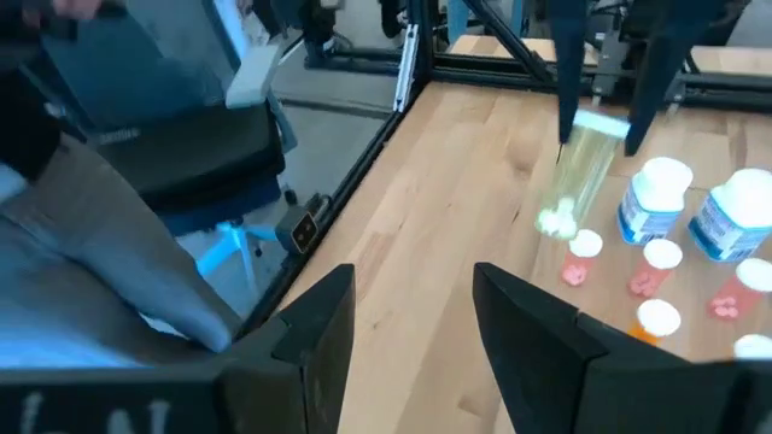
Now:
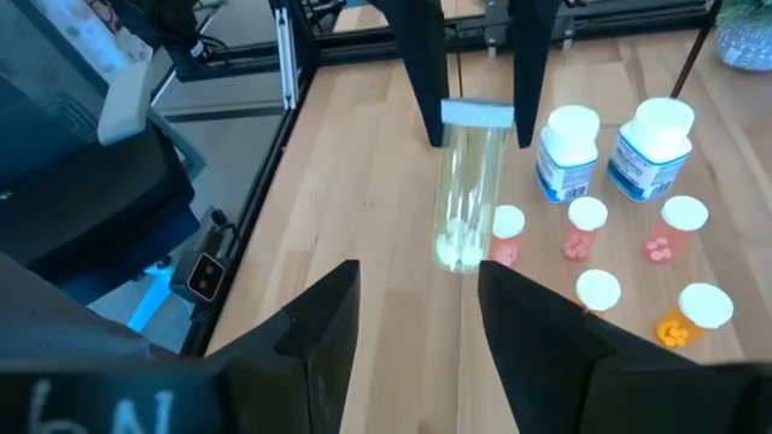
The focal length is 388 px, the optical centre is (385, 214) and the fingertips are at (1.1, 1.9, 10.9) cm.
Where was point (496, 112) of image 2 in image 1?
[616, 122]
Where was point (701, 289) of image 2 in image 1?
[758, 339]
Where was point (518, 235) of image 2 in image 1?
[592, 258]
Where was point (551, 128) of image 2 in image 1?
[644, 174]
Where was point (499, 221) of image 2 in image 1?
[579, 240]
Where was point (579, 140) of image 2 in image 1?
[668, 190]
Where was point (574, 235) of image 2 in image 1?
[644, 273]
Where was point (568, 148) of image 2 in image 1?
[656, 195]
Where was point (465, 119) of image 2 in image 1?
[589, 122]
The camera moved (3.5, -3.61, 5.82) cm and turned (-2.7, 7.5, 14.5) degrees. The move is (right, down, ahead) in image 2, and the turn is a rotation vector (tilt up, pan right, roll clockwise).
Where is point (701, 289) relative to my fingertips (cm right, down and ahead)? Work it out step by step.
Match in image 1: (758, 339)
Lens distortion: small
With the camera's turn undone = (758, 339) rotated by (2.7, -7.5, -14.5) degrees = (683, 227)
Shift in y = 227 − 289 = -62 px
Pixels from centre = 227 − 214 = 13 px
Depth = (focal length × move down − pixels from centre × move ahead) / shift = (388 × (-3.61) − 13 × 5.82) / (-62) = (-1400.68 − 75.66) / (-62) = -1476.34 / (-62) = 23.8 cm
Right of the camera ≈ 19.6 cm
Down from the camera ≈ 4.7 cm
From the fingertips = (right, down, depth) − fingertips = (19.6, 4.7, 23.8) − (1.1, 1.9, 10.9) = (18.5, 2.8, 12.9) cm
Between the fingers? no
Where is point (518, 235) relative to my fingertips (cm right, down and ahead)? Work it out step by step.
Match in image 1: (592, 258)
Lens distortion: small
With the camera's turn undone = (592, 258) rotated by (2.7, -7.5, -14.5) degrees = (533, 194)
Shift in y = 194 − 235 = -41 px
Pixels from centre = 194 − 214 = -20 px
Depth = (focal length × move down − pixels from centre × move ahead) / shift = (388 × (-3.61) − (-20) × 5.82) / (-41) = (-1400.68 − (-116.4)) / (-41) = -1284.28 / (-41) = 31.3 cm
Right of the camera = (x − centre x) × depth / focal length = (518 − 385) × 31.3 / 388 = 10.7 cm
Down from the camera = (y − centre y) × depth / focal length = (235 − 214) × 31.3 / 388 = 1.7 cm
From the fingertips = (right, down, depth) − fingertips = (10.7, 1.7, 31.3) − (1.1, 1.9, 10.9) = (9.6, -0.2, 20.4) cm
Between the fingers? no
